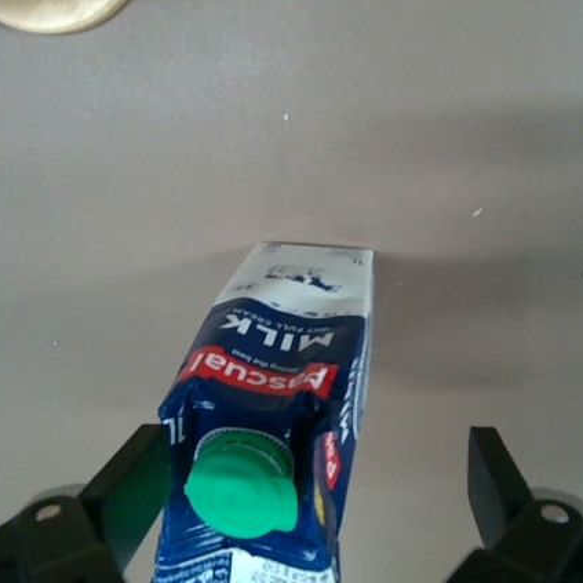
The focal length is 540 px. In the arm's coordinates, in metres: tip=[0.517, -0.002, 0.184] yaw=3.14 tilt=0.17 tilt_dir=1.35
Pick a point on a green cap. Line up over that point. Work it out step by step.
Green cap: at (239, 487)
Spot straight below the gripper: (318, 457)
Error right in the picture: about -0.023 m
Error up in the picture: about -0.003 m
Picture right, in the arm's axes = (cos(yaw), sin(yaw)) = (cos(3.14), sin(3.14)) = (-1.000, 0.002)
Picture up, in the arm's axes = (-sin(yaw), cos(yaw)) = (-0.002, -1.000)
Move = error right * picture right + error up * picture up = -0.023 * (-1.000, 0.002) + (-0.003) * (-0.002, -1.000) = (0.023, 0.003) m
Target = tip + move = (0.517, -0.002) + (0.023, 0.003) = (0.540, 0.001) m
Length of the move = sqrt(0.023^2 + 0.003^2) = 0.023 m
Already lined up (within 0.02 m)? 0.023 >= 0.02, so no
